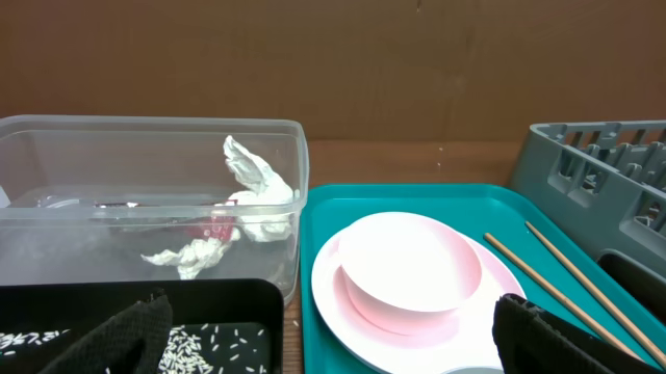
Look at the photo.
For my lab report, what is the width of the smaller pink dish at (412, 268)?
roughly 114 millimeters
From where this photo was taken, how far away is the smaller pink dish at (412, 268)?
roughly 304 millimeters
